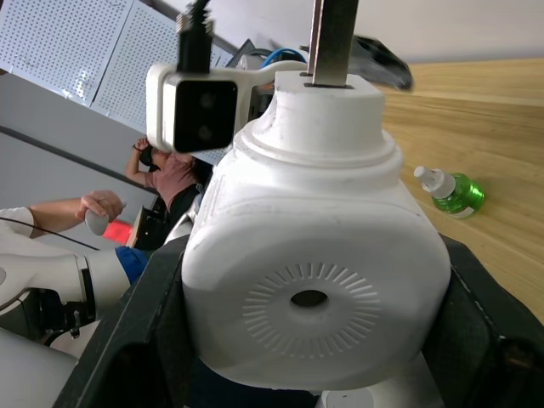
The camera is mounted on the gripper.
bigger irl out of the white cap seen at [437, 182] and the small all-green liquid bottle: the small all-green liquid bottle
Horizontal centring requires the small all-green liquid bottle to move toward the left.
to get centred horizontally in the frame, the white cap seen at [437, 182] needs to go left.
